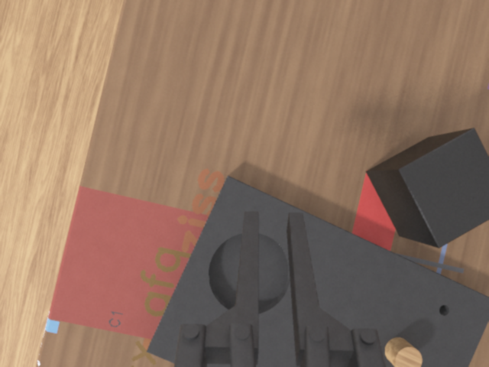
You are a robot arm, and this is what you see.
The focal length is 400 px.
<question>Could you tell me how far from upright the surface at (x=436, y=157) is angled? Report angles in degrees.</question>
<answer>90°</answer>
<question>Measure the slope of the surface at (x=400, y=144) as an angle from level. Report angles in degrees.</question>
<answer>0°</answer>
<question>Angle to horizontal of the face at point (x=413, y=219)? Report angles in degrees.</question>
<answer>90°</answer>
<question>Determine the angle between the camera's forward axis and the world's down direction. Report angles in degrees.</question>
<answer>4°</answer>
